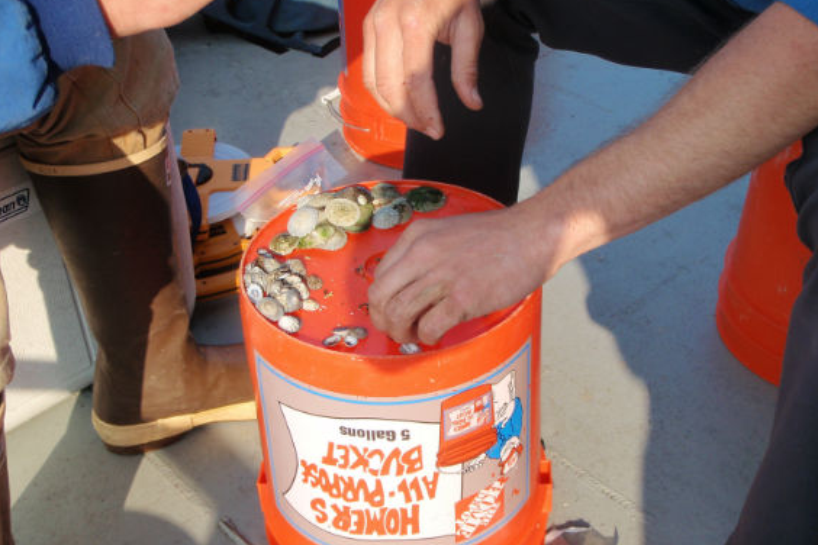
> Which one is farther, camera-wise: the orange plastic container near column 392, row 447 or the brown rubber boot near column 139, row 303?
The brown rubber boot.
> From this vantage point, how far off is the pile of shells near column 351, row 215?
About 1.36 m.
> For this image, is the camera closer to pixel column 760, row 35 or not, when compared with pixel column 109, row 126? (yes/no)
Yes.
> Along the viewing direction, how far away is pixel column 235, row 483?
About 1.63 m.
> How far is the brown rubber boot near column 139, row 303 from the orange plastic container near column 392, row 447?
About 0.44 m.
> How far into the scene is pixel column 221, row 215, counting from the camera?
About 1.90 m.
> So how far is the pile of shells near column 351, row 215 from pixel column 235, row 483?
About 0.42 m.
